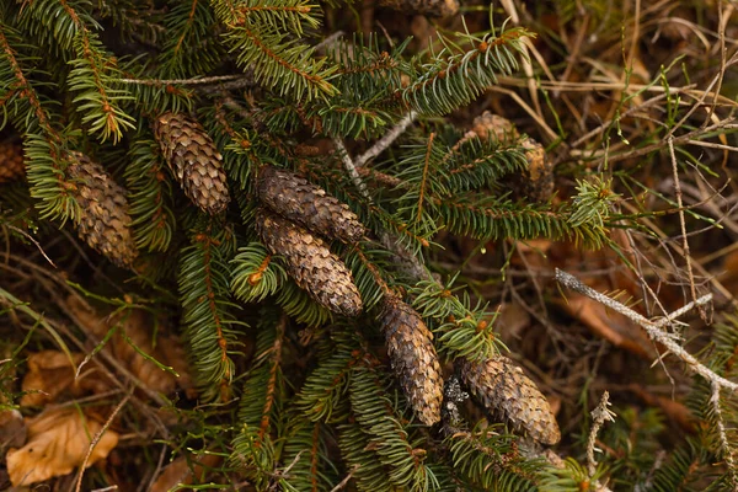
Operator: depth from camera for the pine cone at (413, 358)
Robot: 616 mm
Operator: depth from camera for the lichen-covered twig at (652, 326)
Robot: 647 mm
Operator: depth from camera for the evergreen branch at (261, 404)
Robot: 676 mm
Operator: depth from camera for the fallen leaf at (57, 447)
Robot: 710 mm
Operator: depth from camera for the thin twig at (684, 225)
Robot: 701 mm
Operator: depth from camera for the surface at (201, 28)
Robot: 639 mm
